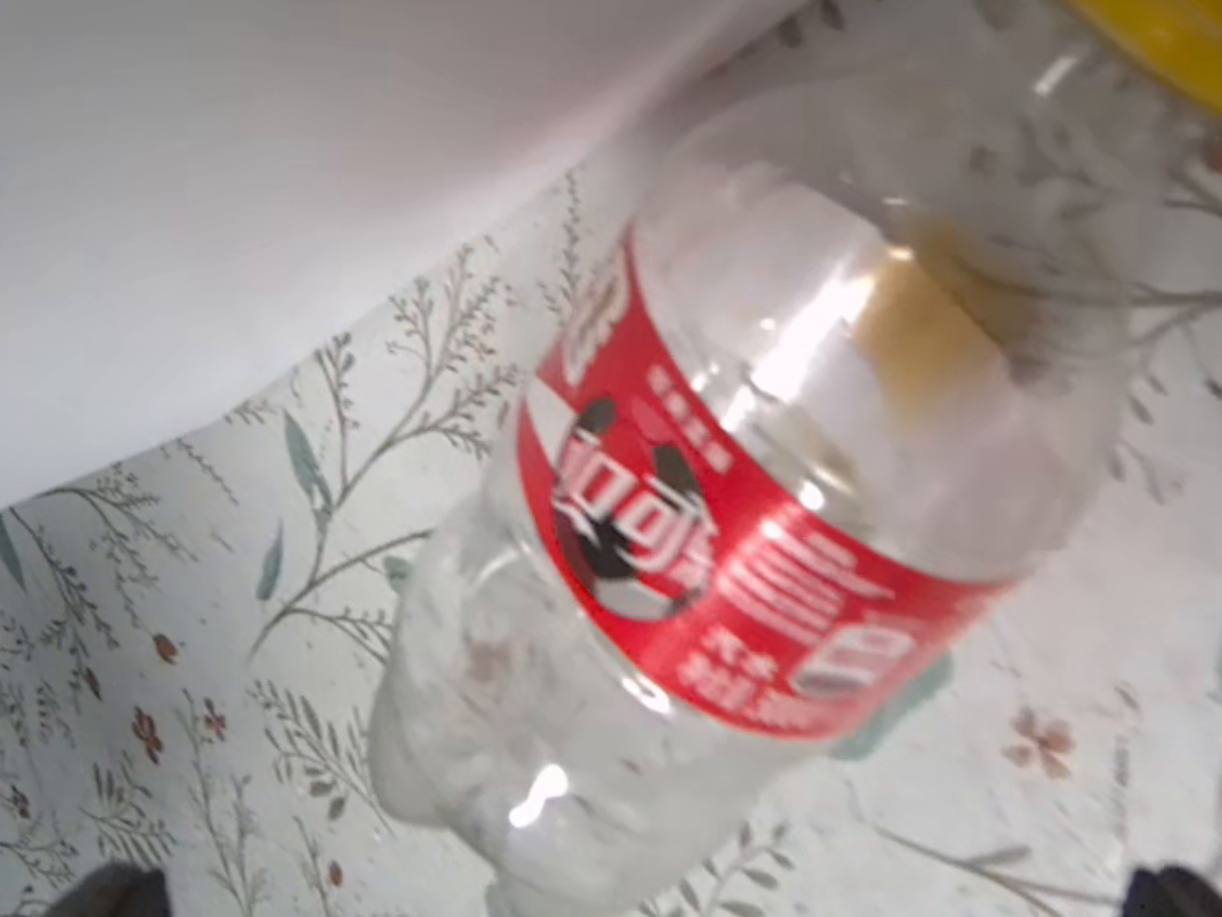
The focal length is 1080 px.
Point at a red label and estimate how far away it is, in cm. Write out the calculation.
Location: (727, 589)
Opposite edges: (540, 362), (889, 690)
Apparent span = √((889 − 540)² + (690 − 362)²) = 479 px
Actual span ≈ 5.3 cm
Depth = focal length × actual span / apparent span = 1080 × 5.3 / 479 = 11.9 cm
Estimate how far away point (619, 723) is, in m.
0.13
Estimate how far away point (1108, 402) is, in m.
0.14
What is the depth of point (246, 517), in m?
0.28
